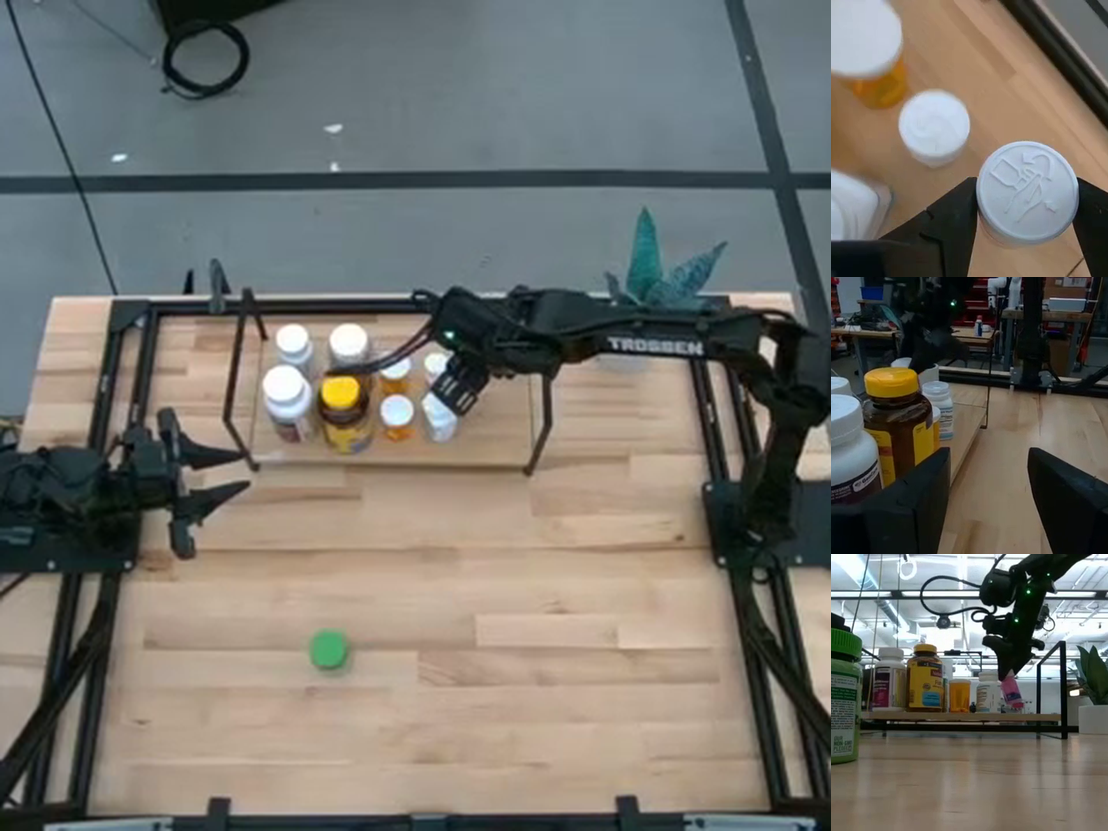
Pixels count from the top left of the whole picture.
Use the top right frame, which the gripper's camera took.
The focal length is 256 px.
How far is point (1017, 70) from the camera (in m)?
0.26
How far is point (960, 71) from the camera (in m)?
0.20
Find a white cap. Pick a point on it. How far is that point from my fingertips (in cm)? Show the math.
Where the fingertips would meet: pixel (1027, 187), depth ~ 10.9 cm
White cap: pixel (1027, 191), depth ~ 9.2 cm
Ahead = object depth - fingertip depth = 9.2 - 10.9 = -1.7 cm
Right of the fingertips ~ -0.2 cm
Down from the fingertips ~ -0.1 cm
Straight-line distance = sqrt(ahead**2 + right**2 + down**2) = sqrt((-1.7)**2 + (-0.2)**2 + (-0.1)**2) = 1.7 cm
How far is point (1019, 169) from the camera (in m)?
0.10
